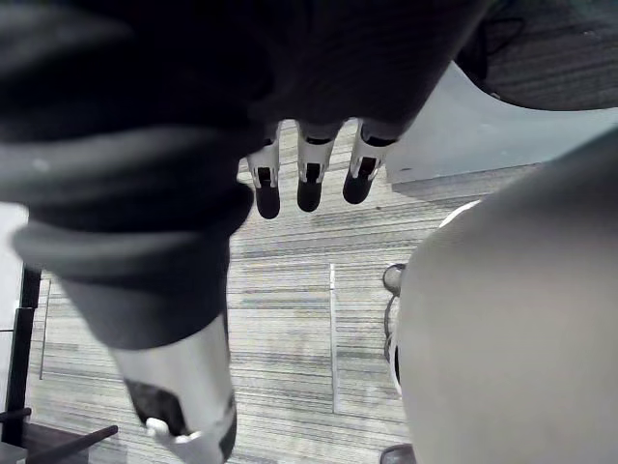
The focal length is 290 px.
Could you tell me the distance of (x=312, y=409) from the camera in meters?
0.602

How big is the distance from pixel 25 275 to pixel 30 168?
1.197 metres

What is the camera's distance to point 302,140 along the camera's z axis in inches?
5.59

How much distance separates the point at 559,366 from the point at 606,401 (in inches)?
0.51

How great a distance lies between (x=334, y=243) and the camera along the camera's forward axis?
64.3 cm

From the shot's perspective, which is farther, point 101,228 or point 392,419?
point 392,419

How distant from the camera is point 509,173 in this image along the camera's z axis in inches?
21.00

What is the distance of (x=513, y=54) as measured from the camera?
25.6 centimetres

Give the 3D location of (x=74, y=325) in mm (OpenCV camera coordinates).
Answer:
(-689, 251, 899)

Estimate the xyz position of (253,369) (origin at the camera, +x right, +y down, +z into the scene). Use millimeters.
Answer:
(-106, 287, 666)

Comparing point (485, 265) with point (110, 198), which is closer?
point (110, 198)

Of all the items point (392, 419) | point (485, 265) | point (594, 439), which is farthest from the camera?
point (392, 419)

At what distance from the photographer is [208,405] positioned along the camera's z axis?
74 millimetres

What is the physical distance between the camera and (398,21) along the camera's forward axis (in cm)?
5.5

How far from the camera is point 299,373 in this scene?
24.59 inches

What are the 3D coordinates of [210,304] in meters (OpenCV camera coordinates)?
(-0.020, 0.014, 0.066)

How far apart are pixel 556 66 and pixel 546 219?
27.5cm

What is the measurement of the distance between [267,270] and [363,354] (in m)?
0.278

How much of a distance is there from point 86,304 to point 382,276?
0.571 meters

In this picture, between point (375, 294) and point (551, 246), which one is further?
point (375, 294)

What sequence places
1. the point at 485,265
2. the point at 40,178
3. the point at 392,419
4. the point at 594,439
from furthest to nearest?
the point at 392,419, the point at 485,265, the point at 594,439, the point at 40,178

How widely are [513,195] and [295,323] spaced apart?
1.878ft

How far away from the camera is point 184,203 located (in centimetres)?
5.3
